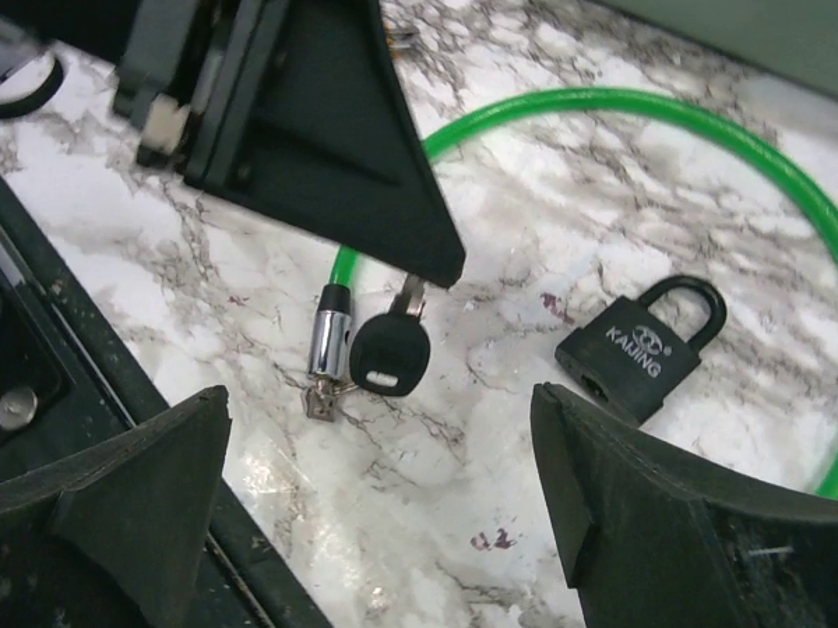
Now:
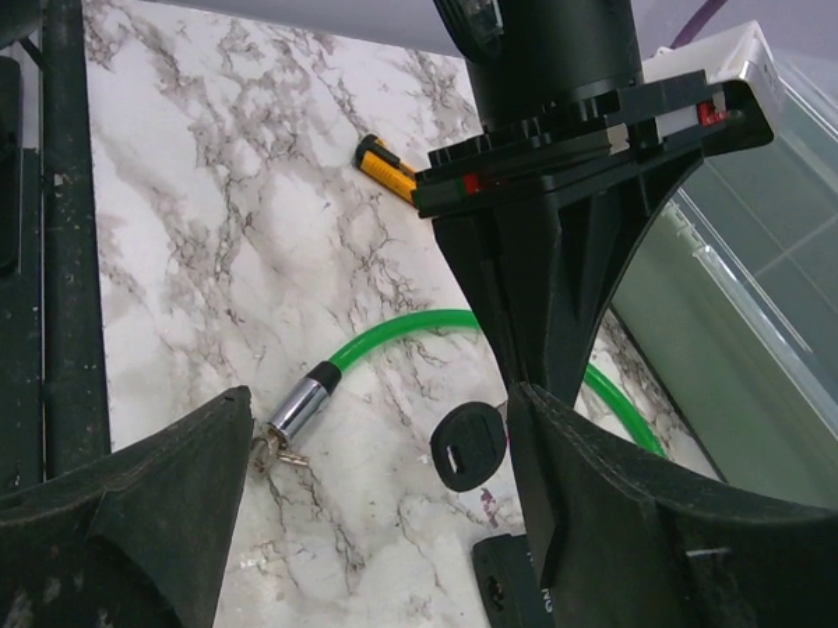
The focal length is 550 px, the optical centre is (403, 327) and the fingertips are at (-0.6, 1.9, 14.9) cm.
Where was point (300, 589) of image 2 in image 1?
[419, 485]
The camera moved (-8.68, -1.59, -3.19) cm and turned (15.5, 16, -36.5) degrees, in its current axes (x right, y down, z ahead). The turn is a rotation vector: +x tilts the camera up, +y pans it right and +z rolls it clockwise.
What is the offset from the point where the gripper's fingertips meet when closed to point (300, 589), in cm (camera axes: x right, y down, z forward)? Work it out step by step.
In image 1: (419, 485)
Lens distortion: small
Corrected for the turn = (419, 485) rotated by (-15.5, -16, 36.5) degrees = (94, 590)
Parallax in x = 94 - 300 = -206 px
Pixels from centre = 94 - 403 = -309 px
Depth = (focal length * move right - pixels from centre * move ahead) / parallax = (550 * (-8.68) - (-309) * (-3.19)) / (-206) = (-4774 - 985.71) / (-206) = -5759.71 / (-206) = 28.0 cm
Right of the camera ~ -5.3 cm
Down from the camera ~ 13.5 cm
Offset = (right, down, depth) - fingertips = (-5.3, 13.5, 28.0) - (-0.6, 1.9, 14.9) = (-4.7, 11.6, 13.1) cm
Is that point where the fingertips would close? no
